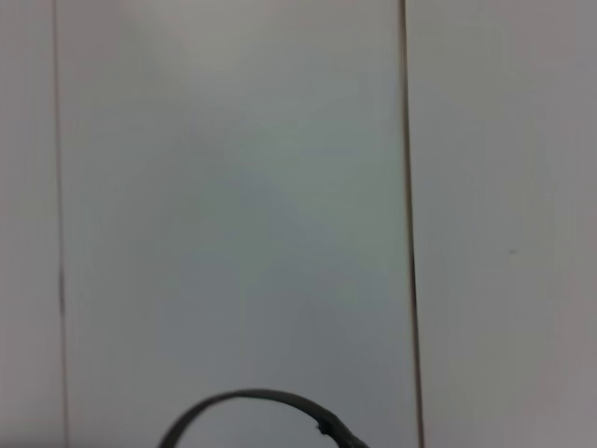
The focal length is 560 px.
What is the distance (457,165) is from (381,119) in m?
0.074

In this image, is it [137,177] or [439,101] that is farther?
[137,177]

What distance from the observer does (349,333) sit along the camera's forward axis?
483mm

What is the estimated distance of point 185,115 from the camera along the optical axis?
1.803 feet

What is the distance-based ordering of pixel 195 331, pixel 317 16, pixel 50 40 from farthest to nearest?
pixel 50 40
pixel 195 331
pixel 317 16

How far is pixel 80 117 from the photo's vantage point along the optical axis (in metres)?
0.603

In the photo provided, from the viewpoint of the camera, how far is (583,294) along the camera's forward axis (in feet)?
1.342

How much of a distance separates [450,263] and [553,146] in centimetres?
11.5

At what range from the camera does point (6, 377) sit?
64.6 cm

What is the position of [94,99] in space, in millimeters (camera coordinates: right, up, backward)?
(-219, 132, -594)

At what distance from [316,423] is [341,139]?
0.248 metres

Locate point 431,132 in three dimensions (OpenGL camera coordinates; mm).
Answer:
(101, 74, -450)

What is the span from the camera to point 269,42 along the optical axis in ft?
1.672

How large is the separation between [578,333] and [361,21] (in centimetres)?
29.7

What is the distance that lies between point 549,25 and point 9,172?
562 mm

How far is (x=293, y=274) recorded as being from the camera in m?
0.505

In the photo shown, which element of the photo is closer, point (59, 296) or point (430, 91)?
point (430, 91)

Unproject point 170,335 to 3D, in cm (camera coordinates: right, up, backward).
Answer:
(-13.4, -11.0, -56.5)

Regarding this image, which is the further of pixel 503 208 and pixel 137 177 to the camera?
pixel 137 177

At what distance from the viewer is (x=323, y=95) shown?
48.8cm

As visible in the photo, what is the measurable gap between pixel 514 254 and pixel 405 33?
196 millimetres

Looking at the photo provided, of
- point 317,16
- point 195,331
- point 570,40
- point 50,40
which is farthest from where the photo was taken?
point 50,40

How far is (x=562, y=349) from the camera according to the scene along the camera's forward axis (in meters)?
0.416
